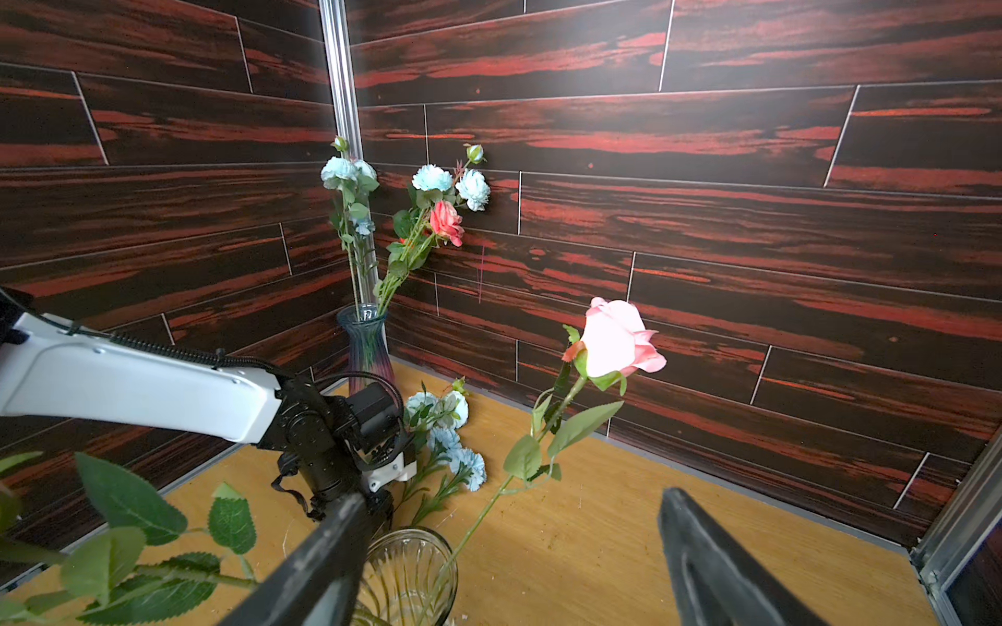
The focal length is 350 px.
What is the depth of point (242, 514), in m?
0.20
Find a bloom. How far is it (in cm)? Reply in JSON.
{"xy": [617, 337], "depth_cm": 25.2}
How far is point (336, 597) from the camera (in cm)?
8.6
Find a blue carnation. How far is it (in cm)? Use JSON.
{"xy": [433, 177], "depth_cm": 63.4}
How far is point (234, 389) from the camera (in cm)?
33.0
